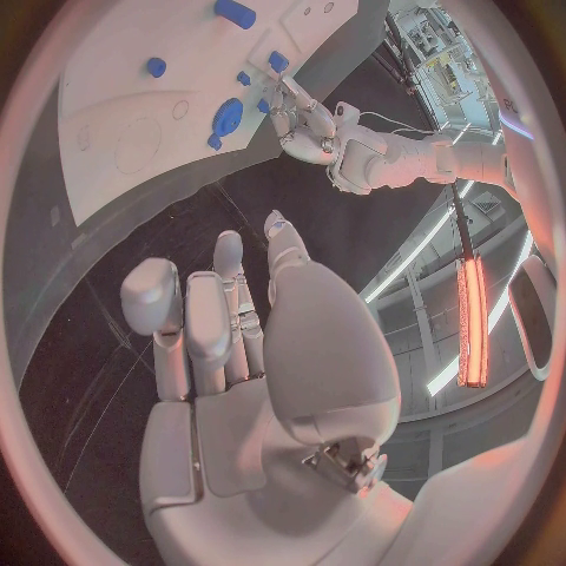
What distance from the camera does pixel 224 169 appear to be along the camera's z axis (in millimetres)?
368

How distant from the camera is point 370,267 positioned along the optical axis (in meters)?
1.175

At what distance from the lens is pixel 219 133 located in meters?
0.211

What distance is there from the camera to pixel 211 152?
259 millimetres

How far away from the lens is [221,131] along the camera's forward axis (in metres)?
0.207

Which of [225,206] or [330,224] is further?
[330,224]

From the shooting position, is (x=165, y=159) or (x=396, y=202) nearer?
(x=165, y=159)

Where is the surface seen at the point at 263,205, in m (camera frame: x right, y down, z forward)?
(-0.084, -0.369, 0.913)

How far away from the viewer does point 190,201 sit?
68.0 cm

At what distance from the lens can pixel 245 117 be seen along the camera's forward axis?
248mm

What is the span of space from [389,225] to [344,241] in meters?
0.399

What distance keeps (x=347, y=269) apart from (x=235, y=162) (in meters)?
1.052

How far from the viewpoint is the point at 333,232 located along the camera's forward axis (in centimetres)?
104.3

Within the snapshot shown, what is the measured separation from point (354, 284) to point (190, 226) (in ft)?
4.016

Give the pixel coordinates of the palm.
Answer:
(254, 355)

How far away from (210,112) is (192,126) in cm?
3.2

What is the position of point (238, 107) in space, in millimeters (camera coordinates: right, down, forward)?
(-62, -225, 193)
